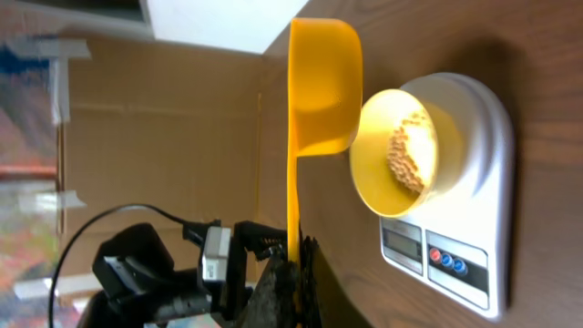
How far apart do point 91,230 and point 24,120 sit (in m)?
0.37

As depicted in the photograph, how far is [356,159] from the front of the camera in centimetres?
33.1

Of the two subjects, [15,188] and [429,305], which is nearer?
[429,305]

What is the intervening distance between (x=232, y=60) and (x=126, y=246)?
0.83 m

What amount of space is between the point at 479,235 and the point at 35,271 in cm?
113.4

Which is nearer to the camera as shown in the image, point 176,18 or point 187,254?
point 176,18

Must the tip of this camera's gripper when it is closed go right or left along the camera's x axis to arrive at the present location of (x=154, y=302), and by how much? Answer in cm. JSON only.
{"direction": "left", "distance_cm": 15.9}

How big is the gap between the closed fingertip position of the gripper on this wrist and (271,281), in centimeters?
2.0

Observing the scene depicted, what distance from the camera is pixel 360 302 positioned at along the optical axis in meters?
0.46

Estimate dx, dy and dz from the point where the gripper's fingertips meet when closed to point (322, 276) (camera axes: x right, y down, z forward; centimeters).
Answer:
(0.8, -0.8, -2.4)

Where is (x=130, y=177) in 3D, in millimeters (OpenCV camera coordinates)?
(-503, 47, 937)

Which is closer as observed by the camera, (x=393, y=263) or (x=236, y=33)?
(x=393, y=263)

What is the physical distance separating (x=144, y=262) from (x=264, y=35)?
0.74 m

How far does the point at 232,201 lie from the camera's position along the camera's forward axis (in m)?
1.04

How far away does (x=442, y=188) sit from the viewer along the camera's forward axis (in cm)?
24.3

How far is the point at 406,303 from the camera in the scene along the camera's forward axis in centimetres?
36.5

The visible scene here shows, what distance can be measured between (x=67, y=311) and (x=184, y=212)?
445mm

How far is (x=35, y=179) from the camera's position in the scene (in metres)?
0.86

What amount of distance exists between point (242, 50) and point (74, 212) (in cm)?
74.4

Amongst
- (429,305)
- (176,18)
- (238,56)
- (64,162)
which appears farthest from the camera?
(238,56)

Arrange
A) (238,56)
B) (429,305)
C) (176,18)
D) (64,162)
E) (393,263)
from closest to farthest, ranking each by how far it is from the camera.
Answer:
1. (429,305)
2. (393,263)
3. (176,18)
4. (64,162)
5. (238,56)

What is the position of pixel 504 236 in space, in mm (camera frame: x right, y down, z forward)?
(179, 61, 243)

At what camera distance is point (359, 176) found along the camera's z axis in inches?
12.89

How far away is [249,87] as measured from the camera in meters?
1.05

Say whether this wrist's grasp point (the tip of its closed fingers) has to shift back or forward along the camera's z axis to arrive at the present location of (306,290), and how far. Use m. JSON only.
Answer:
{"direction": "back", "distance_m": 0.024}

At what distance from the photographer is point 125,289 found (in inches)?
13.09

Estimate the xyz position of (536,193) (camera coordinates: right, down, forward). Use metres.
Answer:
(0.197, 0.025, 0.233)
